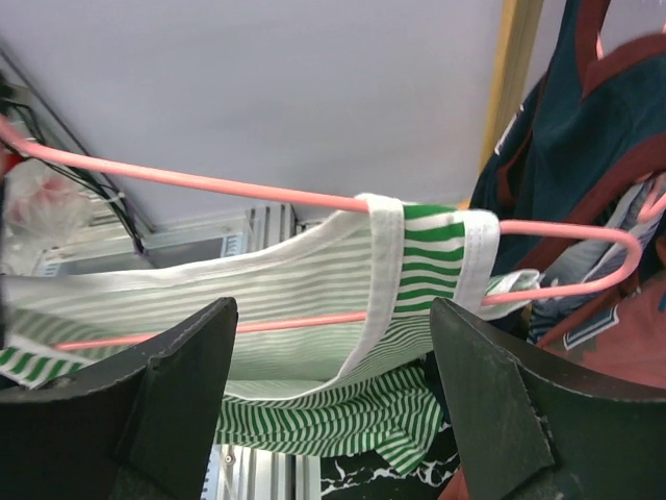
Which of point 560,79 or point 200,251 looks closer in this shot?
point 560,79

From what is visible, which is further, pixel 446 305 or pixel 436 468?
pixel 436 468

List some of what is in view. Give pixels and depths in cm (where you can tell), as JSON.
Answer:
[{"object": "white-edged strap", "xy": [421, 251], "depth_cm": 15.5}, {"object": "hanger", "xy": [209, 186]}]

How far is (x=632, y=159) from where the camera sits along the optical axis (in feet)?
0.642

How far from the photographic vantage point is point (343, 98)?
61.0cm

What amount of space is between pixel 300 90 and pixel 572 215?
1.490 feet

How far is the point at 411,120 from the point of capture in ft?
2.120

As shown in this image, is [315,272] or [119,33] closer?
[315,272]

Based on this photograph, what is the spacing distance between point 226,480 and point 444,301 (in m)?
0.491

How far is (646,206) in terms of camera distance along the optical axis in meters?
0.197

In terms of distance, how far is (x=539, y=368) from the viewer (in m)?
0.082

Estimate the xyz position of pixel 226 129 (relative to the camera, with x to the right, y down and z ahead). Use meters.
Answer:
(-0.174, -0.196, 0.640)

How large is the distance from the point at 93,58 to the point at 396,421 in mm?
610

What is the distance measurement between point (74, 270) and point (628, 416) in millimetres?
901

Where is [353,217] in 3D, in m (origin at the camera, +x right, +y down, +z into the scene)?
(0.006, -0.014, 0.151)

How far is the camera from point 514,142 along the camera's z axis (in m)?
0.453

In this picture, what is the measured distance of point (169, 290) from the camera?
0.619 feet

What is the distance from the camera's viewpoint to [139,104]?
1.940 ft
